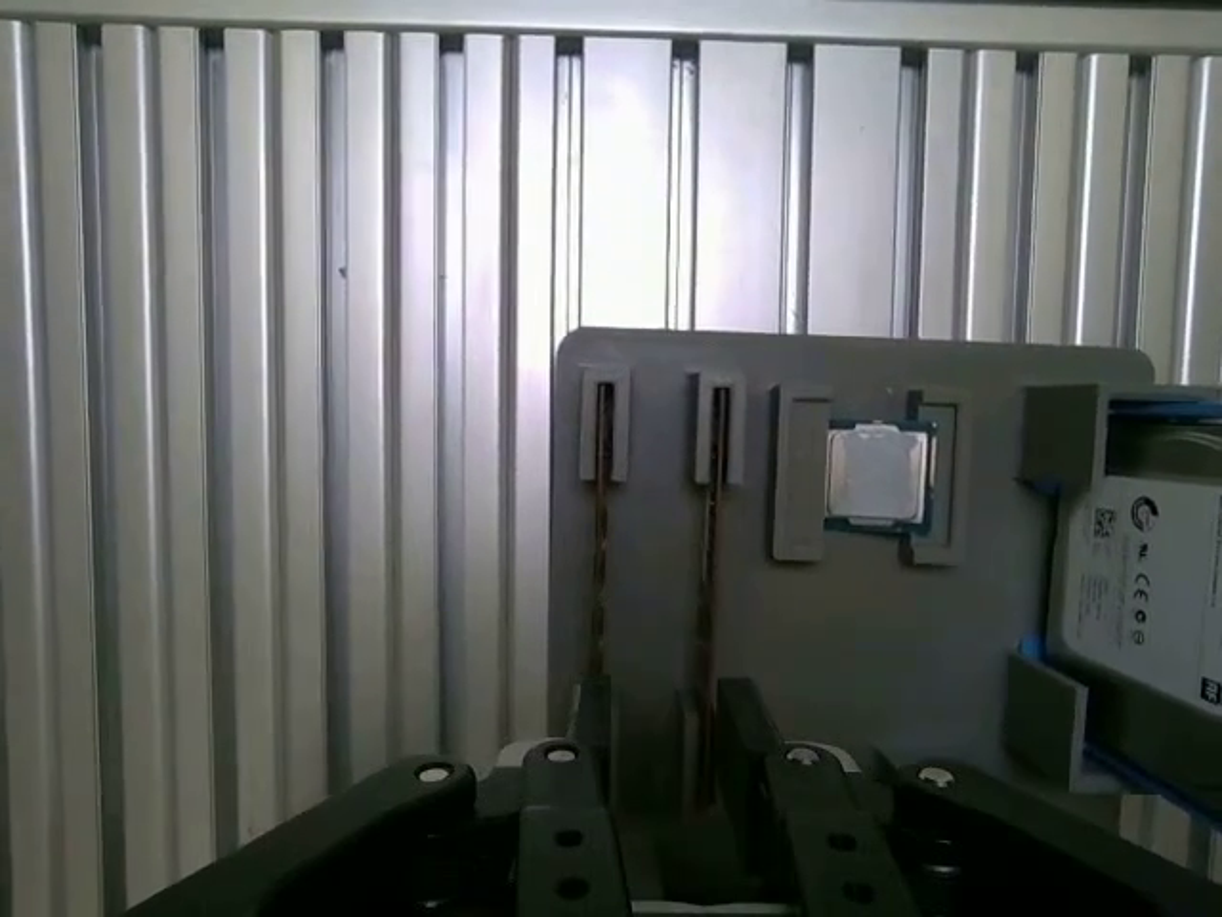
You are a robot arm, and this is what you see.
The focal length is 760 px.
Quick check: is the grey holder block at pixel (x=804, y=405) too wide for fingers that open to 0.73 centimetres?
Yes.
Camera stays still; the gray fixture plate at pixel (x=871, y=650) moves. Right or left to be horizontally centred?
Left.
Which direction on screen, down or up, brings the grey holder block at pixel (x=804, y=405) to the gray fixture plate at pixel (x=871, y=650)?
Down.
